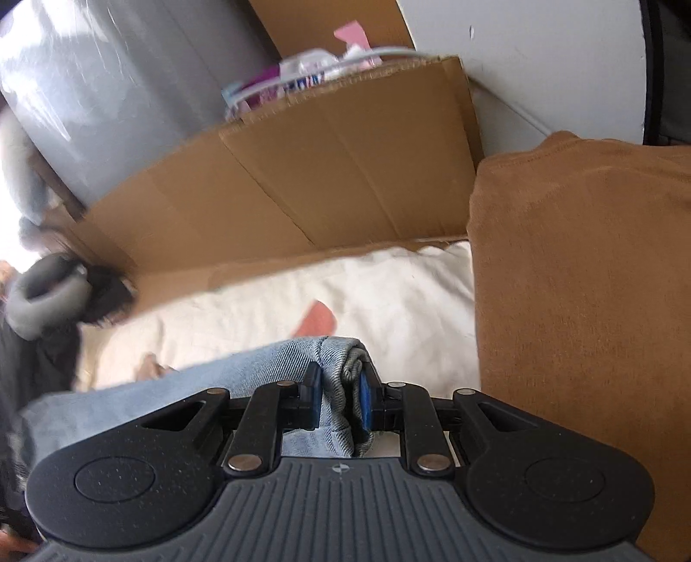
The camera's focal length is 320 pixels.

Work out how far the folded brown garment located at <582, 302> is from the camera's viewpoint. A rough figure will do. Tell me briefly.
Roughly 13 cm.
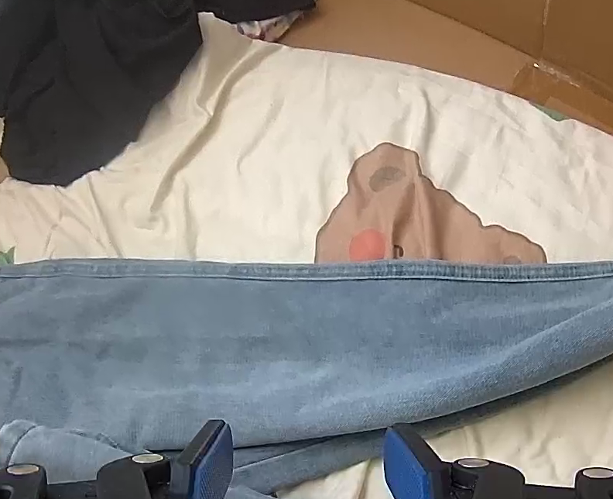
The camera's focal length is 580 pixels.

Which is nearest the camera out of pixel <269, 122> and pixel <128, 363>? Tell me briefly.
Pixel <128, 363> is closer.
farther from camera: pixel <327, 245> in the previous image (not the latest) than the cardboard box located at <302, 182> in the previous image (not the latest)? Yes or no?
yes
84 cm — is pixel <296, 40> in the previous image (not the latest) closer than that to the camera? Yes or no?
yes
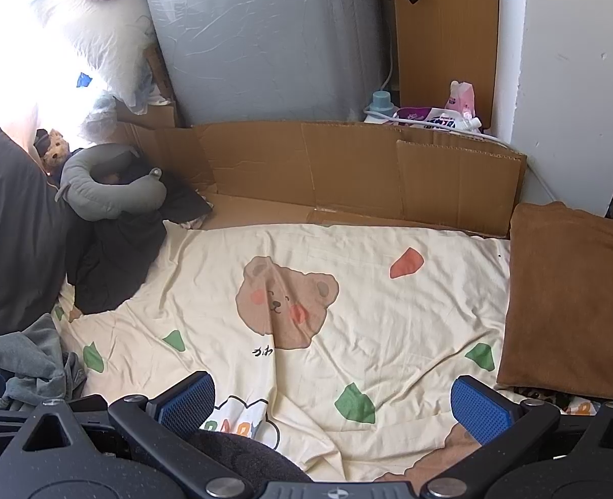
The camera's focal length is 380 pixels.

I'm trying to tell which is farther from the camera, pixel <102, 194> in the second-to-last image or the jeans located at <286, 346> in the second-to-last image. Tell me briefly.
That would be pixel <102, 194> in the second-to-last image.
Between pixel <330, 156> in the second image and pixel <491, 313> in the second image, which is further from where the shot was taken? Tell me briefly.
pixel <330, 156> in the second image
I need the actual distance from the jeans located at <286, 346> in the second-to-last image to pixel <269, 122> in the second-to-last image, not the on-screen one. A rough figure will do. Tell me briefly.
The distance is about 23 cm.
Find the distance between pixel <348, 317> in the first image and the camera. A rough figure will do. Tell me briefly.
Pixel <348, 317> in the first image sits about 34 cm away.
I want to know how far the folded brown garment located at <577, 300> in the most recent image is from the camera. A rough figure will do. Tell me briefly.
Maybe 44 cm.
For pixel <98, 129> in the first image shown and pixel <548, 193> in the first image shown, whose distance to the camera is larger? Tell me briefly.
pixel <98, 129> in the first image shown
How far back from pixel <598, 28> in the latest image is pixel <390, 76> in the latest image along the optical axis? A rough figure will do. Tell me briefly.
Roughly 56 cm farther from the camera.
